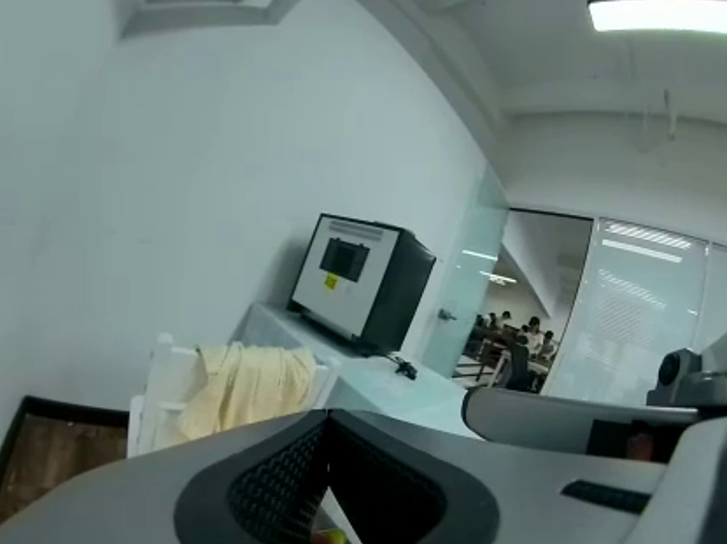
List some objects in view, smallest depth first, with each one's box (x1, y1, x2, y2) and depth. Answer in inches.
1. white chair: [126, 332, 340, 457]; 14.2 in
2. beige cloth: [179, 343, 315, 441]; 15.5 in
3. black and white machine: [289, 215, 434, 353]; 36.7 in
4. glass door: [420, 166, 508, 378]; 90.0 in

